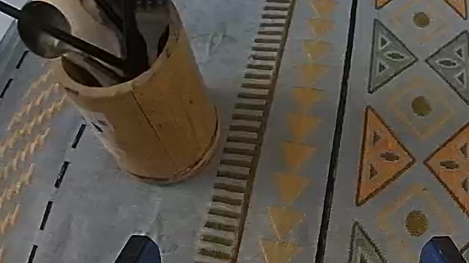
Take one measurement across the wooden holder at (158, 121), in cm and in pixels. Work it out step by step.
True size ≈ 7.9 cm
Edges: (95, 131), (201, 79)
Size in the image = √((201 - 95)² + (131 - 79)²) = 118 px
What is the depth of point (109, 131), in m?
0.28
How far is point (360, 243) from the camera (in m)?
0.30
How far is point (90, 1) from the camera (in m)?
0.27
